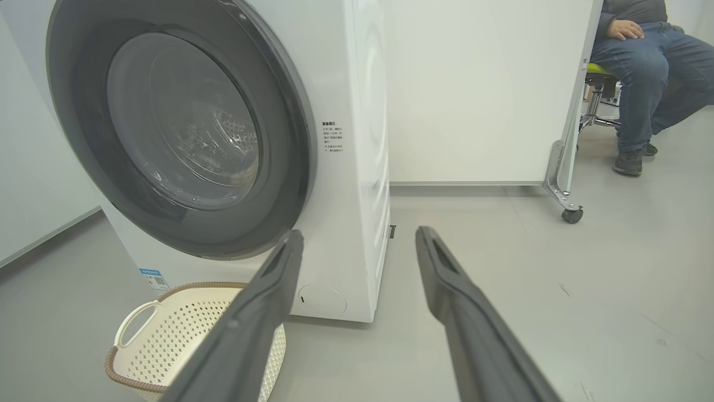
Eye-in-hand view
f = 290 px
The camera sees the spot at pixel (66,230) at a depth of 104.9 centimeters.
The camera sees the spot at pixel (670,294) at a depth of 65.8 centimeters.
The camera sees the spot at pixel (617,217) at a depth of 94.5 centimeters.
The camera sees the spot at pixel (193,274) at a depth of 58.3 centimeters.
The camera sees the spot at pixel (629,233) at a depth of 86.7 centimeters.
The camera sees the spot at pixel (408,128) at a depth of 108.1 centimeters.
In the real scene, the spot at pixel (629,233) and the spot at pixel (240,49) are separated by 116.9 centimeters, point to point.
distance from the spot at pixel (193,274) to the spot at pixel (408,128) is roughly 84.1 centimeters
